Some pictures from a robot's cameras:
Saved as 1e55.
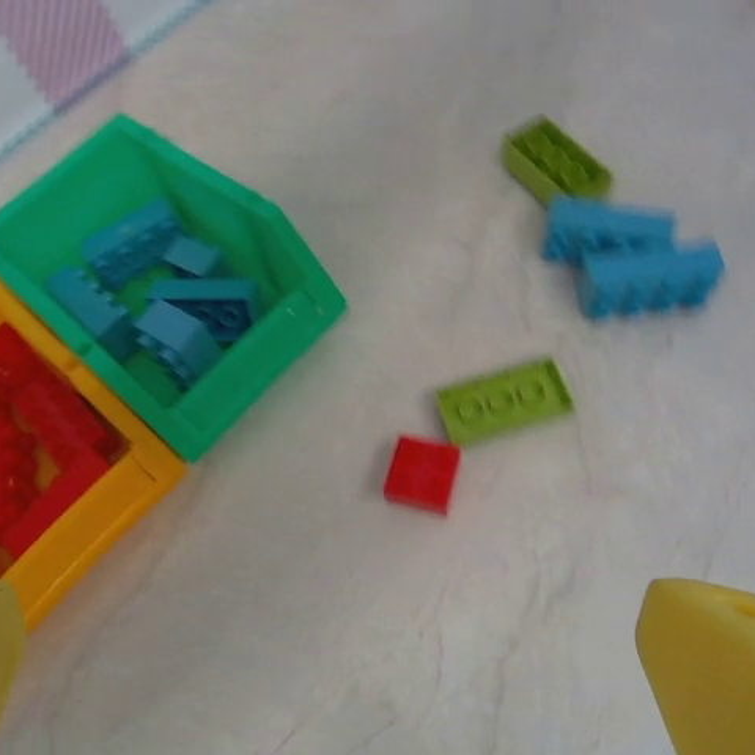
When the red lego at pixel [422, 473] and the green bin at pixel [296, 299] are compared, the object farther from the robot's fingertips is the green bin.
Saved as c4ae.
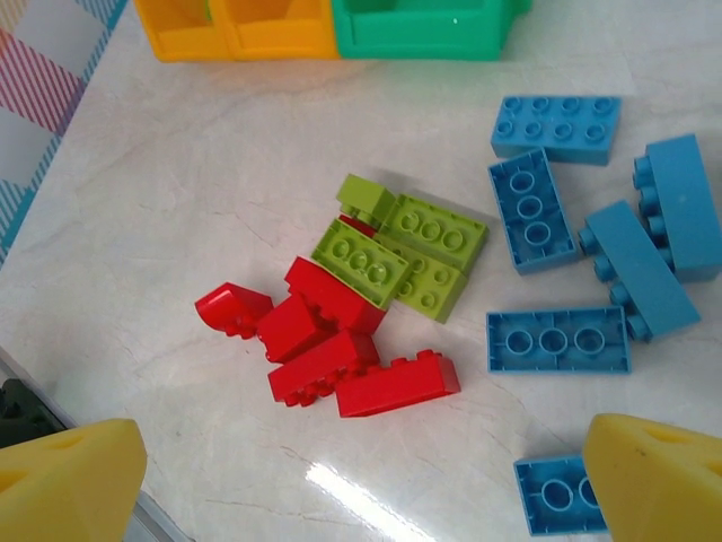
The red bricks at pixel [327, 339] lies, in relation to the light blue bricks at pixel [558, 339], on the left side of it in the image.
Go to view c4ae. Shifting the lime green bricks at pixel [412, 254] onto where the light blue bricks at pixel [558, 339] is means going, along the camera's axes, 7 cm to the right, 4 cm down and 5 cm back.
